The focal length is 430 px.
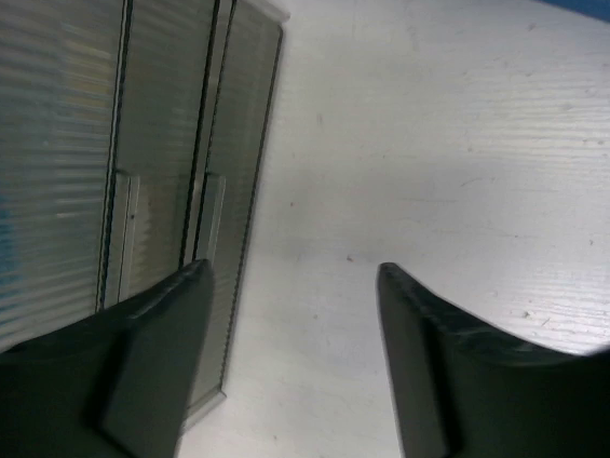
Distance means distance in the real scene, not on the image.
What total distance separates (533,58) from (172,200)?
0.595 feet

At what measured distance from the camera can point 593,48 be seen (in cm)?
18.4

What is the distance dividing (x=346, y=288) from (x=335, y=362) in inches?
1.85

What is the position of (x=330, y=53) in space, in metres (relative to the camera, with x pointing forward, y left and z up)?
(0.234, -0.014, 0.097)

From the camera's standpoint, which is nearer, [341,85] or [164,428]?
[164,428]

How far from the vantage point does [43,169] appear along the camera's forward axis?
0.133 m

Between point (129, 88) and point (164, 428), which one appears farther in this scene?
point (129, 88)

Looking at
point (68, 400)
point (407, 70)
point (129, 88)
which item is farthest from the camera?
point (407, 70)

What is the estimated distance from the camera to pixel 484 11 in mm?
200

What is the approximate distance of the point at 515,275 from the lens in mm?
209

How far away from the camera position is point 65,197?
0.469 feet

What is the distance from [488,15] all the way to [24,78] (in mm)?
195

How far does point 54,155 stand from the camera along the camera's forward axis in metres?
0.135

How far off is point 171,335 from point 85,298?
7.3 centimetres

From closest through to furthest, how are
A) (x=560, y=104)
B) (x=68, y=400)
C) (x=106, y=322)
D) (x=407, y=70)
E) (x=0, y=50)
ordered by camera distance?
1. (x=68, y=400)
2. (x=106, y=322)
3. (x=0, y=50)
4. (x=560, y=104)
5. (x=407, y=70)

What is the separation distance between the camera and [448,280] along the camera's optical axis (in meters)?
0.223

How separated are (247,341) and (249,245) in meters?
0.065

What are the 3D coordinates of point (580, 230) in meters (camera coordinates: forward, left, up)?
(0.195, -0.129, -0.001)

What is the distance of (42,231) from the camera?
0.455ft

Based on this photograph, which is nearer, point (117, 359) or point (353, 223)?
point (117, 359)

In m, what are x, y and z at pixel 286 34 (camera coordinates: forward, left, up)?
(0.243, 0.011, 0.113)

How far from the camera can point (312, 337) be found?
0.262 metres

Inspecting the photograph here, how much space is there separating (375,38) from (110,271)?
17.4cm
